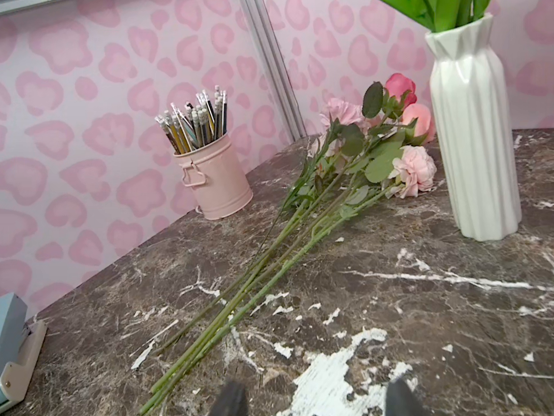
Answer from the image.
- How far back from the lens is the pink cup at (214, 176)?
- approx. 592 millimeters
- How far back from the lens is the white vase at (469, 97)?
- approx. 296 millimeters
